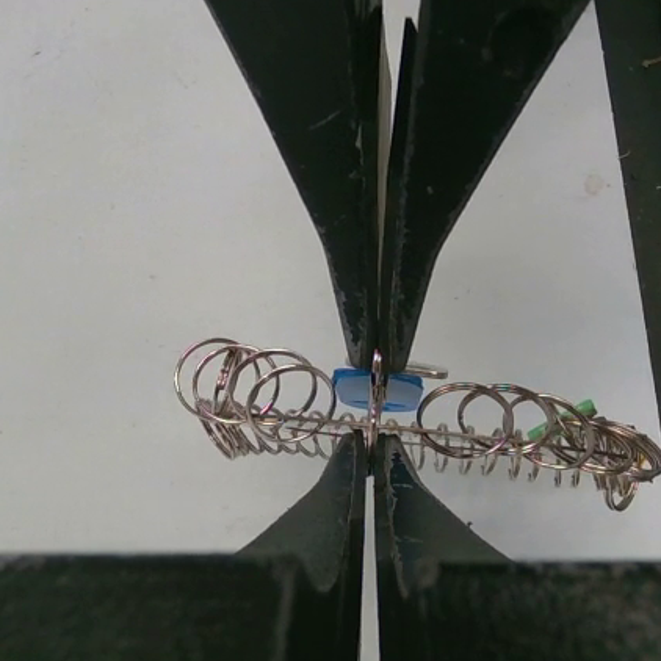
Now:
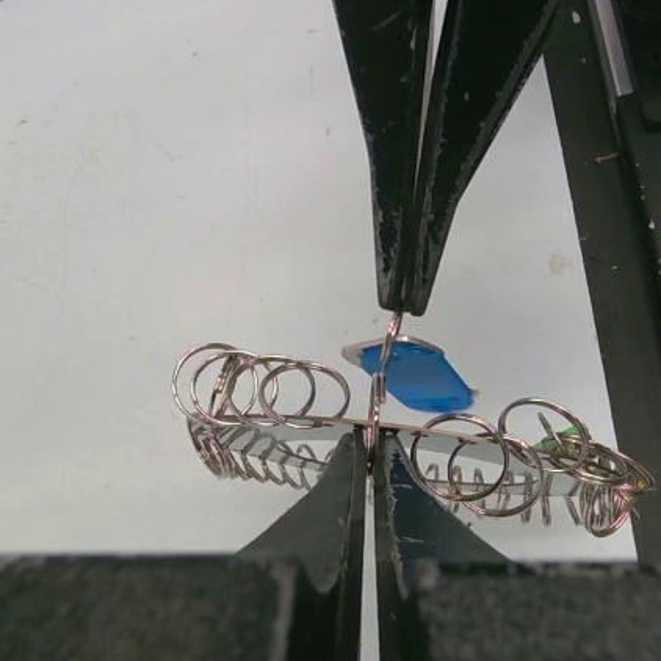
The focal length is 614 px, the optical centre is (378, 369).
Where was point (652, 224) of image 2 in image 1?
out of view
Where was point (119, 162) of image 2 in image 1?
[133, 92]
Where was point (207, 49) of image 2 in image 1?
out of view
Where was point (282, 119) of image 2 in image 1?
hidden
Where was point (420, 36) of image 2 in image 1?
moved
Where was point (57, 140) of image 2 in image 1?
[70, 71]
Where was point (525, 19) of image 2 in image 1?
moved
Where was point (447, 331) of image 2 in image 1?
[472, 262]
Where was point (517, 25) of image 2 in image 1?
moved
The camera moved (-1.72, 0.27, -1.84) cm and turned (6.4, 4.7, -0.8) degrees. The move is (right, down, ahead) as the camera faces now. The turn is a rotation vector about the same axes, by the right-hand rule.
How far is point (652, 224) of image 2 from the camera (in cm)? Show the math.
Same point in image 1: out of view, so can't triangulate
Depth by eye ~ 37.4 cm
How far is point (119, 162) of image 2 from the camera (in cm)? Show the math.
Same point in image 1: (133, 92)
Lens distortion: small
Without the rotation = (133, 92) rotated by (-6.4, -4.7, 0.8) degrees = (88, 159)
Parallax in x = 88 - 119 = -31 px
Pixels from centre = 88 - 378 = -290 px
Depth = (focal length * move right - pixels from centre * move ahead) / parallax = (614 * (-1.72) - (-290) * (-1.84)) / (-31) = (-1056.08 - 533.6) / (-31) = -1589.68 / (-31) = 51.3 cm
